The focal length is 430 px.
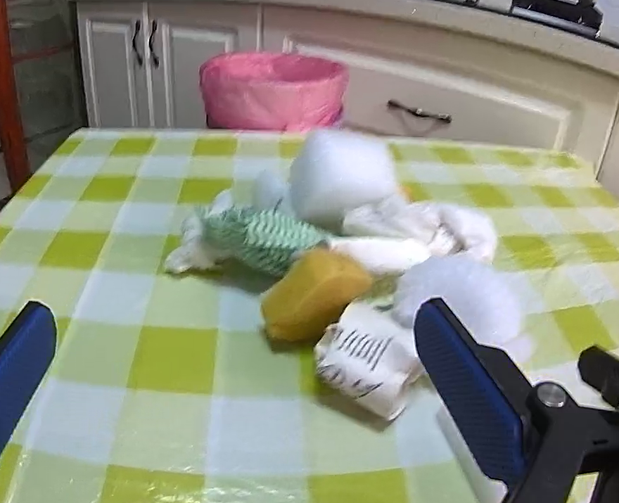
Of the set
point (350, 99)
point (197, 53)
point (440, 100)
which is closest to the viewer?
point (440, 100)

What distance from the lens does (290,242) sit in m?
0.315

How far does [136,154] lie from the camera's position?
52.0 centimetres

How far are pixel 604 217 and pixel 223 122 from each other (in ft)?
1.885

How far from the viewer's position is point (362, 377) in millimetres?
240

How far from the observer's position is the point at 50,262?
0.336m

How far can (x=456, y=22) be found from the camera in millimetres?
628

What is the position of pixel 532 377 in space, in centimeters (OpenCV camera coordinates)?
(17.1, 10.0, 29.1)

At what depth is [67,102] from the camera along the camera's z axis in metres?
1.411

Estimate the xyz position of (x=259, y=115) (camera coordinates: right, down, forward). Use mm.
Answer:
(-70, -196, 604)

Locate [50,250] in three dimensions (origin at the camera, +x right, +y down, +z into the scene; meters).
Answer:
(-0.237, 0.006, 0.351)

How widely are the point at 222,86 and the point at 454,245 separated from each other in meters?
0.416

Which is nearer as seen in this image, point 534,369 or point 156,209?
point 534,369

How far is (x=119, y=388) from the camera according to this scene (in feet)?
0.835

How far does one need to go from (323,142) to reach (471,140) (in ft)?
1.754

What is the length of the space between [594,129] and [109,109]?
1351 mm

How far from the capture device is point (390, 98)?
790 mm

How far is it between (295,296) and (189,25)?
916 millimetres

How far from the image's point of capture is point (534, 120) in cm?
66.9

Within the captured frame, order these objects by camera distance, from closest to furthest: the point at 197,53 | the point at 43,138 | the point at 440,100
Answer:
the point at 440,100 → the point at 197,53 → the point at 43,138

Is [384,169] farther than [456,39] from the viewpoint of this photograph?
No

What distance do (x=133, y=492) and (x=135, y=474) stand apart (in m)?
0.012

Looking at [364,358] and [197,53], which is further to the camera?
[197,53]
